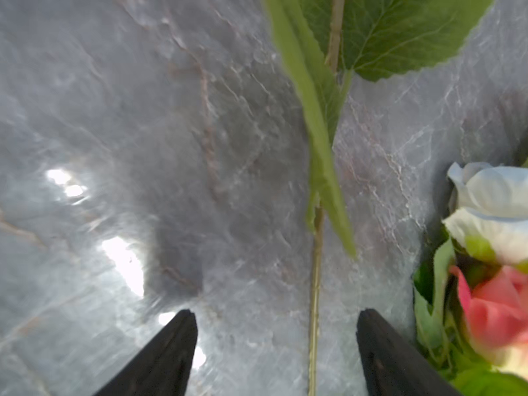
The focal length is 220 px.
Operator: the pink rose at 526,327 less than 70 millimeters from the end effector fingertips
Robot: nope
